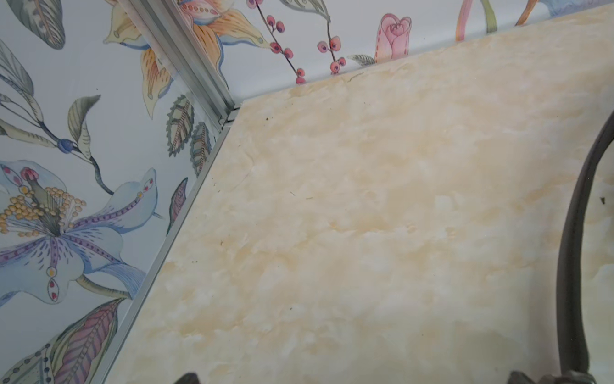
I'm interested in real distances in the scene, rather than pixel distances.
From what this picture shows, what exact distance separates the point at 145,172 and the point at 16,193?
0.126 meters

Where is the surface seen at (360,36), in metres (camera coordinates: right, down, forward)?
(0.074, -0.190, 0.415)

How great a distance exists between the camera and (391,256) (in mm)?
205

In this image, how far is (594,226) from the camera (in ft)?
0.523

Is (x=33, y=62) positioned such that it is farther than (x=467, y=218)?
Yes

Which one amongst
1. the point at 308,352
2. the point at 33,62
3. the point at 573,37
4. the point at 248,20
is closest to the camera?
the point at 308,352

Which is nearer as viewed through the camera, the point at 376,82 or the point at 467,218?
the point at 467,218

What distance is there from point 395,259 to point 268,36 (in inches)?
14.13

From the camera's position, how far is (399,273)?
0.638ft

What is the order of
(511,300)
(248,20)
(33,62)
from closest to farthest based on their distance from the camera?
(511,300), (33,62), (248,20)

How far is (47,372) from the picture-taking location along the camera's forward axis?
29.2cm

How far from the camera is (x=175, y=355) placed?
228 mm

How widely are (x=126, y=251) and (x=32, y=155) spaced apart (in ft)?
0.381

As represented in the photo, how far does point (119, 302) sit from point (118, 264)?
0.126 ft

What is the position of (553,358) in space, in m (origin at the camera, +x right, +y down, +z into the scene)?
(0.122, 0.077, 0.130)

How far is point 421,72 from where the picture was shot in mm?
335

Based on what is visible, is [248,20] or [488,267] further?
[248,20]

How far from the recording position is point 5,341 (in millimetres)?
274

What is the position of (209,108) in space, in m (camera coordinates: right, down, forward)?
(-0.144, -0.117, 0.515)

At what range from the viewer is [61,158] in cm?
33.6

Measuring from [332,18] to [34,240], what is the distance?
1.242ft

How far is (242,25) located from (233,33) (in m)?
0.018

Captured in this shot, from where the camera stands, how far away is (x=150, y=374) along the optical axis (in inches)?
8.88
